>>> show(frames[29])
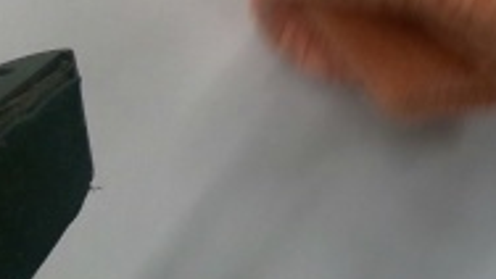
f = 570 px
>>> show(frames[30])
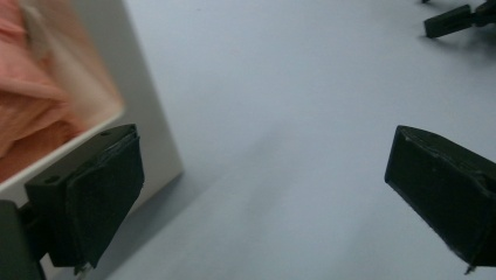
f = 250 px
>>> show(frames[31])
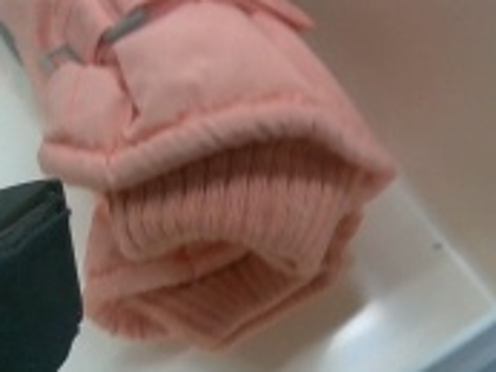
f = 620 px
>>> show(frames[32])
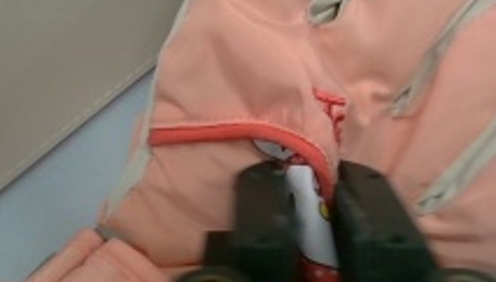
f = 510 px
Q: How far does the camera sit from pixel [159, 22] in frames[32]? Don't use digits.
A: Fifteen centimetres
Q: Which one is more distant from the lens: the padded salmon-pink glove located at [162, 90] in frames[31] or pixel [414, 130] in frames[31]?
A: Pixel [414, 130] in frames[31]
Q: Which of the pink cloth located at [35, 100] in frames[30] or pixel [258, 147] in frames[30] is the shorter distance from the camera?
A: The pink cloth located at [35, 100] in frames[30]
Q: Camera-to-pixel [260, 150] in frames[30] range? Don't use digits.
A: Twenty-one centimetres
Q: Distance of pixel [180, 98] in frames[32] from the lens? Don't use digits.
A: Eleven centimetres
